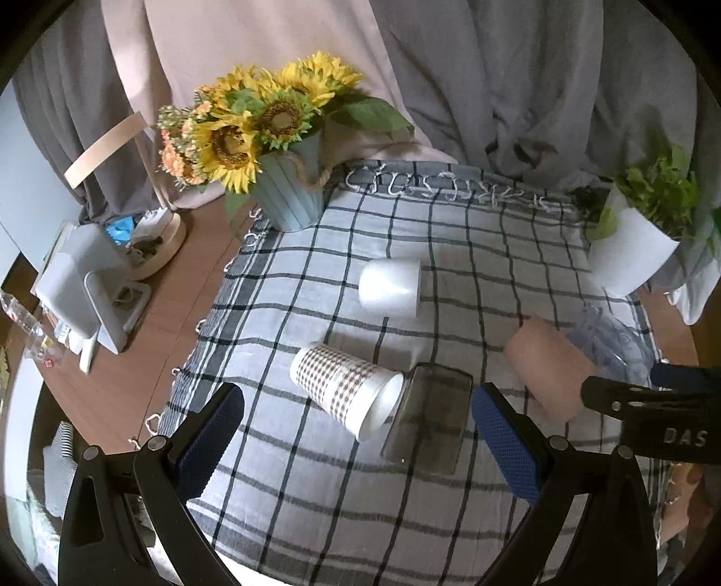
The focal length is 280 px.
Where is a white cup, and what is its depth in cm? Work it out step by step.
Location: (390, 286)
Edge pixels: (358, 286), (419, 289)
Span in the image = √((419 - 358)² + (289 - 286)²) = 61 px
Real span ≈ 6.6 cm
Distance from the camera = focal length · real span / span in the image = 280 · 6.6 / 61 = 30.3 cm
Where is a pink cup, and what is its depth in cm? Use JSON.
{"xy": [552, 368], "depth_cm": 21.7}
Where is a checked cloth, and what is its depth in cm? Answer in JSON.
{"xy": [343, 496], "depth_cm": 22.7}
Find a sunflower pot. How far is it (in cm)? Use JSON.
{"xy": [289, 199], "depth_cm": 37.7}
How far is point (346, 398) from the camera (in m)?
0.22
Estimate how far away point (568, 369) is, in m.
0.21
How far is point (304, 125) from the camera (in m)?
0.23
